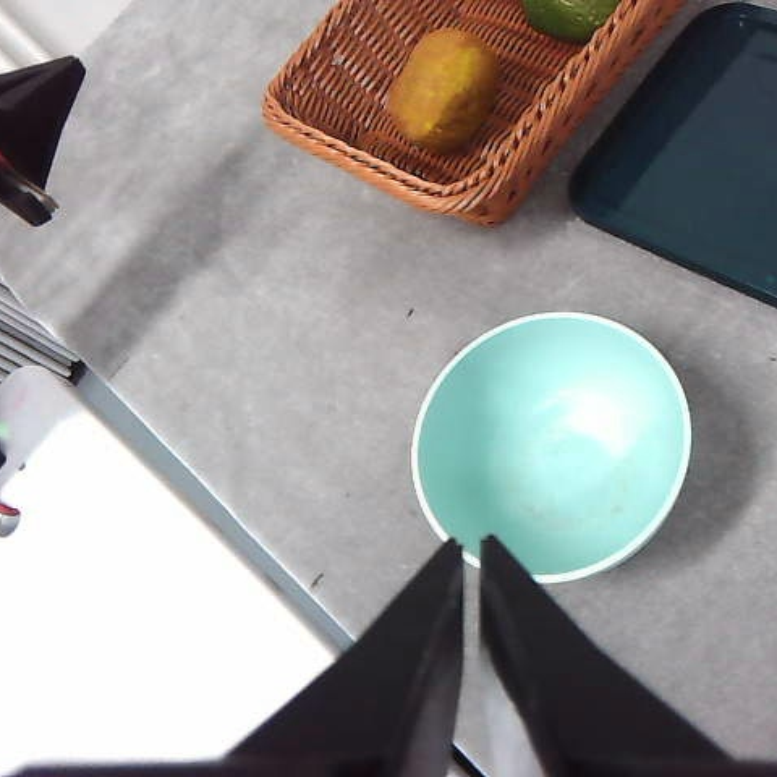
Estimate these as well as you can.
### For my depth test, please say which of the brownish oval fruit near (445, 89) and the teal bowl near (554, 436) is the farther object.
the brownish oval fruit

### Find the true width of the brownish oval fruit near (445, 89). Answer in mm.
58 mm

### Depth reading at the wicker basket near (327, 97) (mm)?
478 mm

